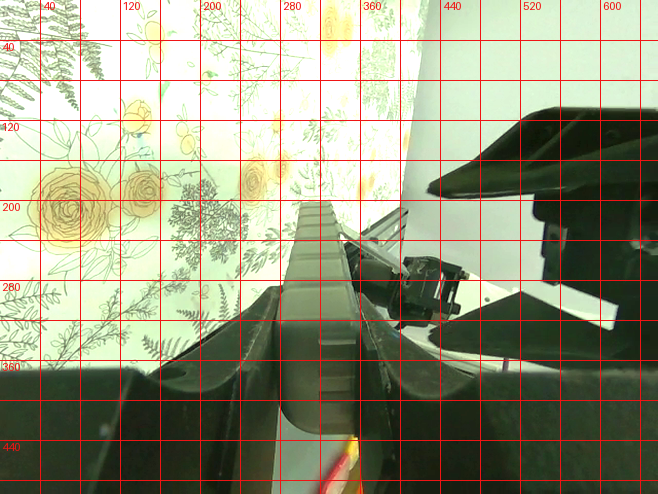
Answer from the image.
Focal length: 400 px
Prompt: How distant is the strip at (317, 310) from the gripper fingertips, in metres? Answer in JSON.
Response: {"value_m": 0.038}

